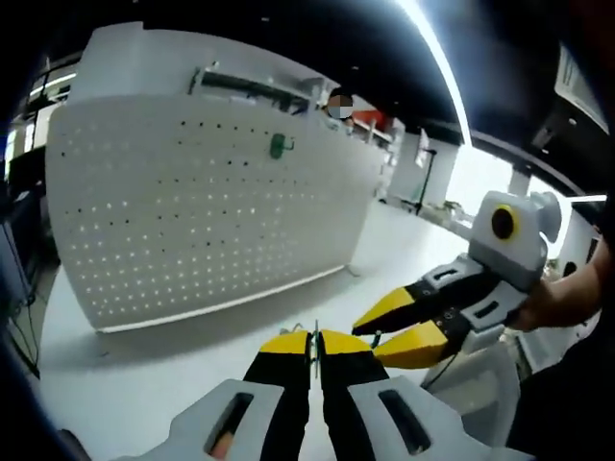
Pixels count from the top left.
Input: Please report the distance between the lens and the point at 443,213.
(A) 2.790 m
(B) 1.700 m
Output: (A) 2.790 m
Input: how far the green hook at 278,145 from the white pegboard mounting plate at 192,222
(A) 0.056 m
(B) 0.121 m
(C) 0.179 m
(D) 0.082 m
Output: (C) 0.179 m
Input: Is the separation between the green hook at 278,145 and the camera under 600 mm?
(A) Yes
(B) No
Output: (A) Yes
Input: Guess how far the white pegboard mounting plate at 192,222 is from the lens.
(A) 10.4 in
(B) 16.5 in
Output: (A) 10.4 in
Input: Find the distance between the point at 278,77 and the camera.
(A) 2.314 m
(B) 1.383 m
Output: (A) 2.314 m
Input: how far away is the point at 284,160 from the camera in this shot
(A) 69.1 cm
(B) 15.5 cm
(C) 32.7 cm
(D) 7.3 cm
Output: (C) 32.7 cm
